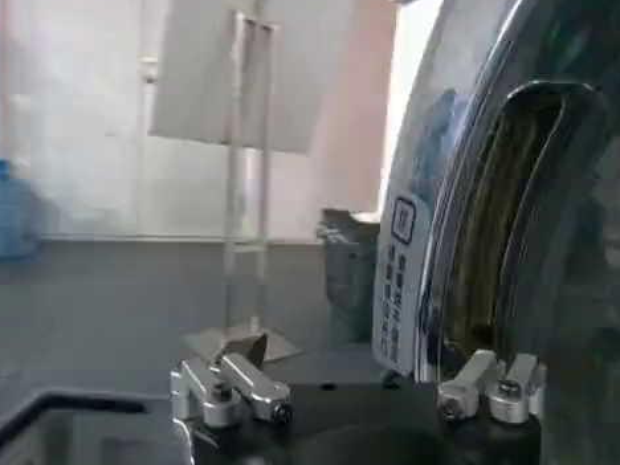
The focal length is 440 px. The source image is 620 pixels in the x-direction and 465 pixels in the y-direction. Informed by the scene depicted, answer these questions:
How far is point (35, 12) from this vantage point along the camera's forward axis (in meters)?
3.156

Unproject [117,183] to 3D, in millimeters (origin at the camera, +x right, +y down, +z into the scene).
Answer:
(-1532, -388, 3572)

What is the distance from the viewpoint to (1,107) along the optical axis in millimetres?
3206

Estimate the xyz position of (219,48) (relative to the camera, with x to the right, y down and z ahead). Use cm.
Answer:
(-28.3, -57.5, 139.6)

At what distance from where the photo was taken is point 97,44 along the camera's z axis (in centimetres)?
330.9

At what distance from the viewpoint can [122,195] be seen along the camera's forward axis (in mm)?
3605

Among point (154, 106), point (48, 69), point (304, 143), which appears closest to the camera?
point (154, 106)

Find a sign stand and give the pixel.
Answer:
(241, 188)

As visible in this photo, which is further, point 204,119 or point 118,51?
point 118,51

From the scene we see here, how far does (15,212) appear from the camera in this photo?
283.2cm

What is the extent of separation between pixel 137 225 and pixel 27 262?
3.493 feet

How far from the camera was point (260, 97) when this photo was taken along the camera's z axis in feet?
5.097

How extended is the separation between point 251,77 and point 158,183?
2415mm

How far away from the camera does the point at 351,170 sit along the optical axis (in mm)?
3773

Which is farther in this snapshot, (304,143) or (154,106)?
(304,143)

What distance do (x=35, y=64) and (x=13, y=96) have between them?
0.892 ft

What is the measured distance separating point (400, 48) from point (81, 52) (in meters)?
2.429

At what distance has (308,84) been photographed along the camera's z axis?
1639 millimetres
